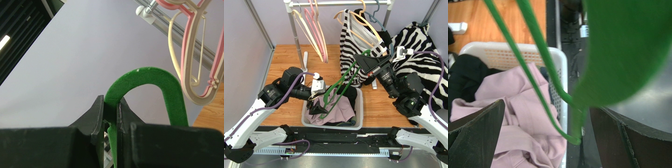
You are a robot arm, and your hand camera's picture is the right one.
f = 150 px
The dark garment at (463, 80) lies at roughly 33.8cm from the camera.
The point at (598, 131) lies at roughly 12.5cm from the camera.
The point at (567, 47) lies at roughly 51.7cm from the camera.
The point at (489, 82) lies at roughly 33.0cm from the camera.
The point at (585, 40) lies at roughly 53.3cm from the camera.
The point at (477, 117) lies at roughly 9.2cm from the camera.
